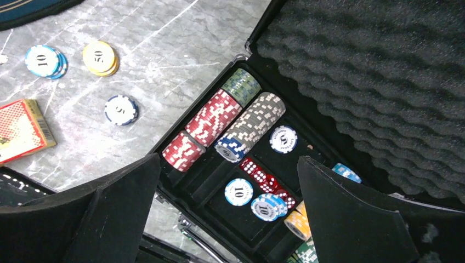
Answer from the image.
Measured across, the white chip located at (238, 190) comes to 4.0 cm.
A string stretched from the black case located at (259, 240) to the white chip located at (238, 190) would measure 7.8 cm.
